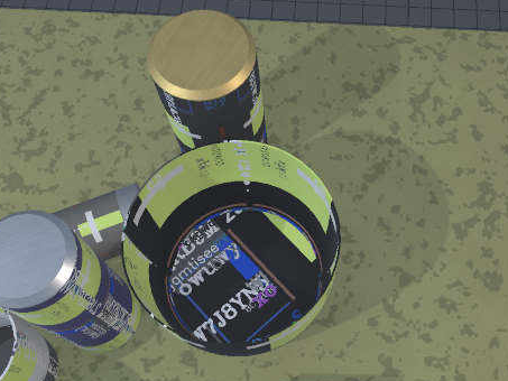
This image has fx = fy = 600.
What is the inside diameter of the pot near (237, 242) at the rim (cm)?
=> 12.5 cm
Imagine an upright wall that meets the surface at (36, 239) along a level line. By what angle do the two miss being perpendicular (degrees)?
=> 0°
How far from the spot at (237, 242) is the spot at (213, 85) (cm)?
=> 12.6 cm
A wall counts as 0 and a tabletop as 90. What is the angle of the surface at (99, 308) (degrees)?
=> 0°
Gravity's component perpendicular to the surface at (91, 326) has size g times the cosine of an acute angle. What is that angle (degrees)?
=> 90°
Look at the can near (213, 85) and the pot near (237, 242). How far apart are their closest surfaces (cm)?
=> 1.3 cm
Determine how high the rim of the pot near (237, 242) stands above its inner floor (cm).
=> 8.4 cm
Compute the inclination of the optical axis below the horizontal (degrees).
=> 64°
